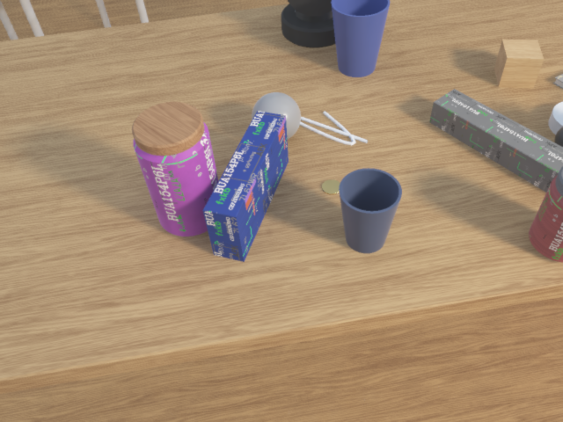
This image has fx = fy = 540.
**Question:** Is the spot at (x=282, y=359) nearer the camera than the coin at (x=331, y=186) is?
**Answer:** no

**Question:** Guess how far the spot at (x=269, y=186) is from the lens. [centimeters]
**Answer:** 66.0 cm

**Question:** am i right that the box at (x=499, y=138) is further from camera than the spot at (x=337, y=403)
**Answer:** no

